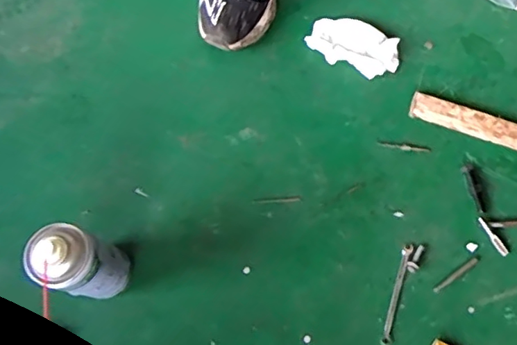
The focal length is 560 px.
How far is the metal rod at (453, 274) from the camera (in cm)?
71.4
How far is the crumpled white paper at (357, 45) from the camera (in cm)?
81.9
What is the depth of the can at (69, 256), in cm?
62.1
